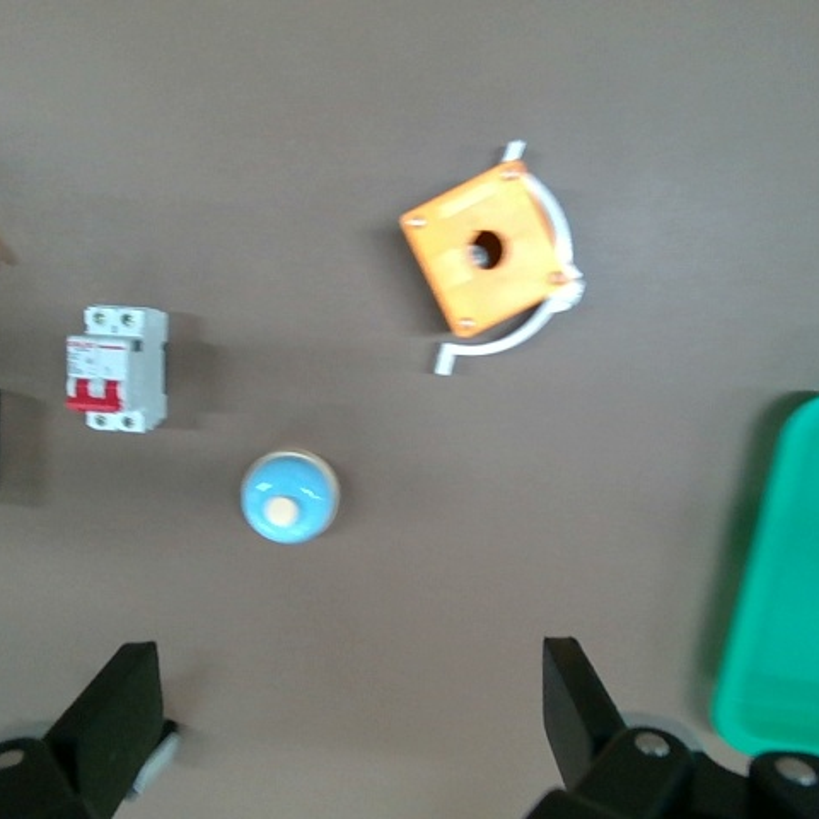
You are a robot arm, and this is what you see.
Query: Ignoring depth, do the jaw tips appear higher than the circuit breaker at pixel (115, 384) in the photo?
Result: No.
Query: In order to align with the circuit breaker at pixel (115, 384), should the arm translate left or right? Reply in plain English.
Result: Aligning the TCP with the circuit breaker at pixel (115, 384) requires a shift to the left.
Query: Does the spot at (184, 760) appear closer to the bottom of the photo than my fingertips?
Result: Yes.
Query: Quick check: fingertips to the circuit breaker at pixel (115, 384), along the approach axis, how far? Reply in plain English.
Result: The remaining forward travel before the fingers are even with the circuit breaker at pixel (115, 384) is 23.4 cm.
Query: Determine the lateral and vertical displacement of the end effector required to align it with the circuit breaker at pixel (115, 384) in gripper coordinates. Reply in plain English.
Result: To line the gripper up with the circuit breaker at pixel (115, 384) in its own frame, it should move 15.2 cm left and 4.9 cm up.
